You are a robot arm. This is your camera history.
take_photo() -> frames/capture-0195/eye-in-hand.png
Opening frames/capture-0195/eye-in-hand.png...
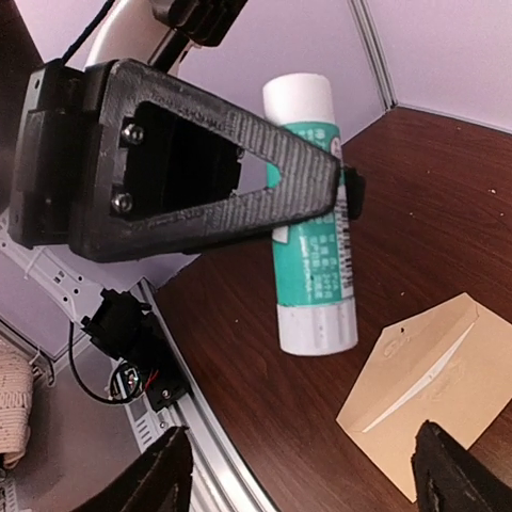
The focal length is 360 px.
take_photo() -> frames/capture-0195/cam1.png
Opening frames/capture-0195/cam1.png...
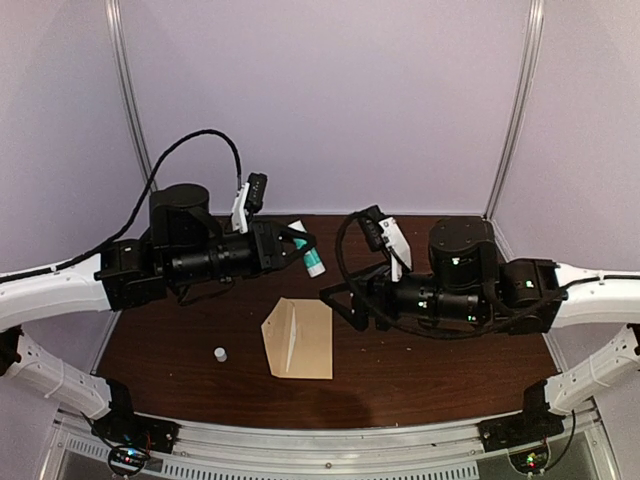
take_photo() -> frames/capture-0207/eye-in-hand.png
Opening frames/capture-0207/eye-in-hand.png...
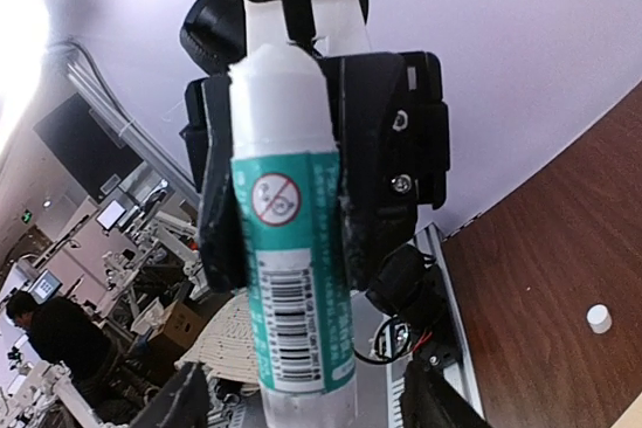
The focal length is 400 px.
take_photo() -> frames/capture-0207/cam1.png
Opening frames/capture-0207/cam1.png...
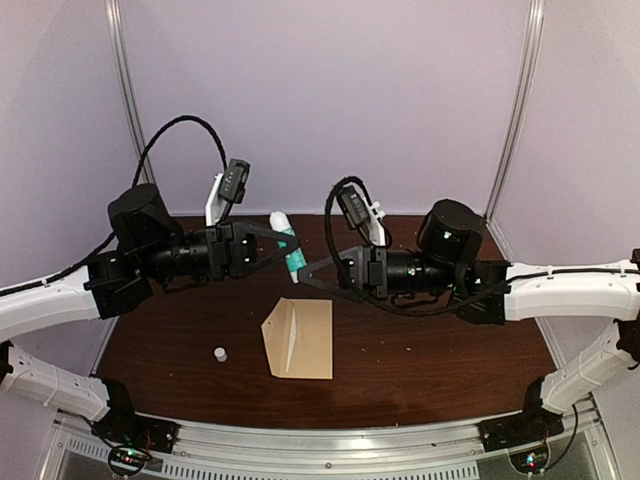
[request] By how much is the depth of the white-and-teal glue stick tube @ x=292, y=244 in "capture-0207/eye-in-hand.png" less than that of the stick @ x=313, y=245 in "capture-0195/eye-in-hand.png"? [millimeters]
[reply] 22 mm.
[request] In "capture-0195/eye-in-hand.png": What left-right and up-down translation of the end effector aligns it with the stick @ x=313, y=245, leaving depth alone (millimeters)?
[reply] 2 mm to the right; 50 mm up.
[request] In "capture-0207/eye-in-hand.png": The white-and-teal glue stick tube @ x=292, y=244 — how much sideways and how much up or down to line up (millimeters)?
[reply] 3 mm to the left; 44 mm up.
